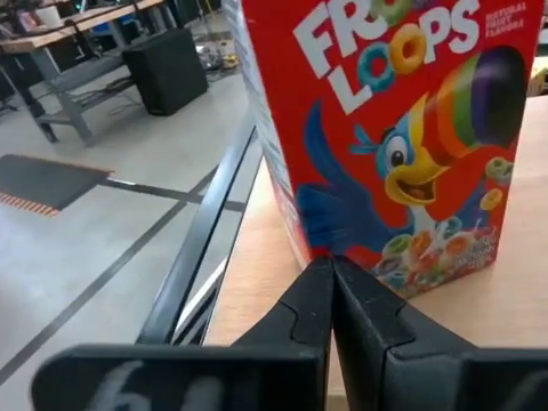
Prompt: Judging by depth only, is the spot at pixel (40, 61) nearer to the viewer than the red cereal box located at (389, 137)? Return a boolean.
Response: false

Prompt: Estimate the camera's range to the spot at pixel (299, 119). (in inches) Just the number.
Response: 3.4

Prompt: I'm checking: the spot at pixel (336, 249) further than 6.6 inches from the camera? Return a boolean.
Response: false

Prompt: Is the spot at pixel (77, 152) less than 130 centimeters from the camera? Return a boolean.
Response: false

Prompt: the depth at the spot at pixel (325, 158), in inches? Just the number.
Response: 3.7

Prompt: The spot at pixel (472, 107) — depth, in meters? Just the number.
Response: 0.092

